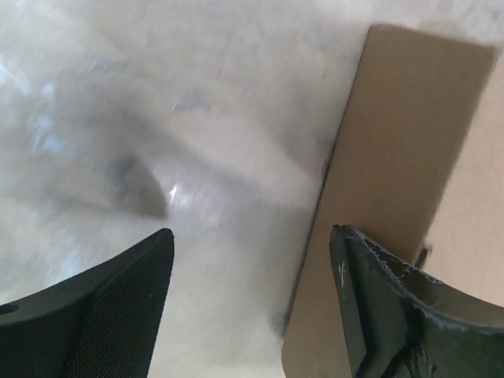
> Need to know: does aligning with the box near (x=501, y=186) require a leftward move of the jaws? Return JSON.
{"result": false}
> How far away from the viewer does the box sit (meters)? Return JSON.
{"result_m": 0.129}
